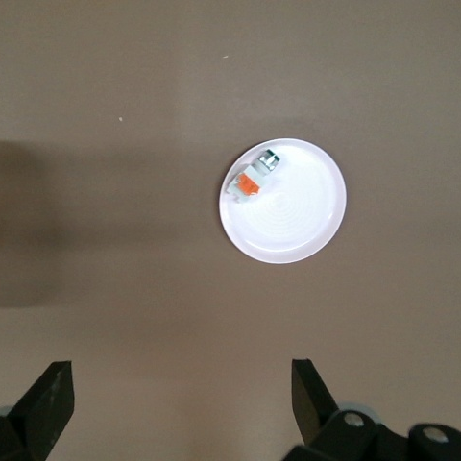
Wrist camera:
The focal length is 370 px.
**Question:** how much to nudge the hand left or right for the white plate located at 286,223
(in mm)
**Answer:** 135mm to the right

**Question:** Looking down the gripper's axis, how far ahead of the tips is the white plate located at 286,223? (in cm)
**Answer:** 40.1cm

